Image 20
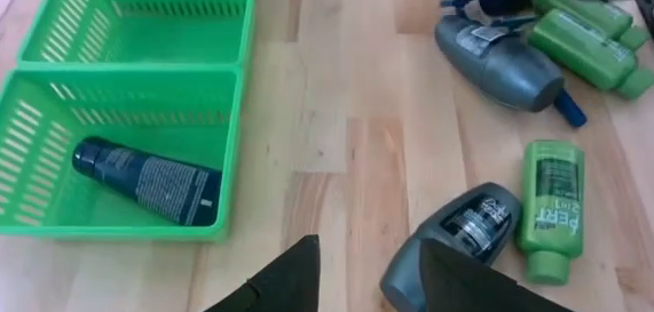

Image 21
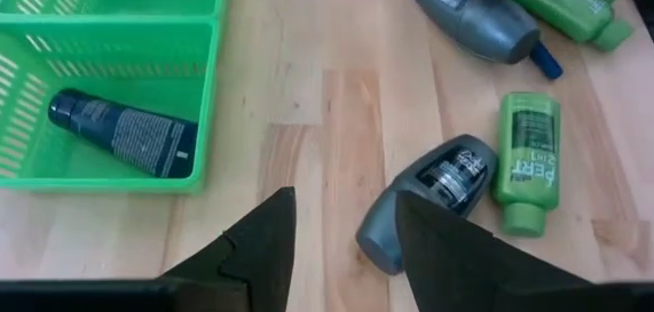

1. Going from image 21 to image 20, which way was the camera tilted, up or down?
Up.
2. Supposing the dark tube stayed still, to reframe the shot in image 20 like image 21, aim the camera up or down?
Down.
